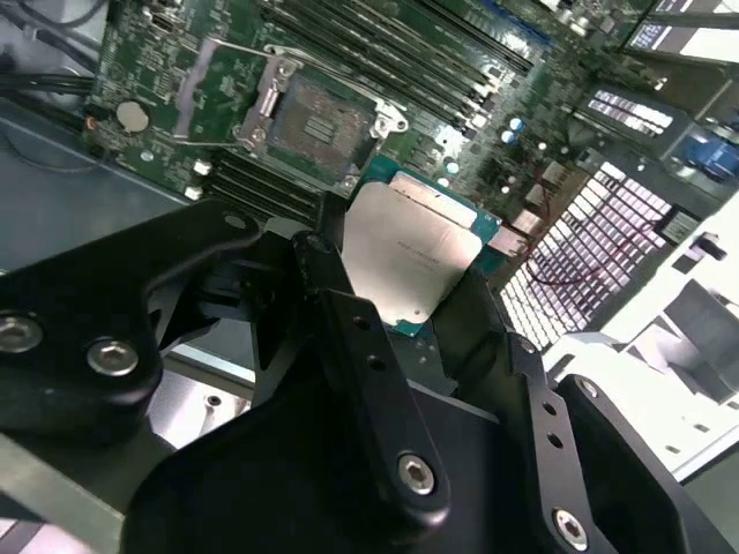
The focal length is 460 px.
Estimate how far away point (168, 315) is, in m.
0.090
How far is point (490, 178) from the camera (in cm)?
32.3
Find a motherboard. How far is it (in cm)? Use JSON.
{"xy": [260, 104], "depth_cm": 29.4}
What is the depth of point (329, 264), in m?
0.106
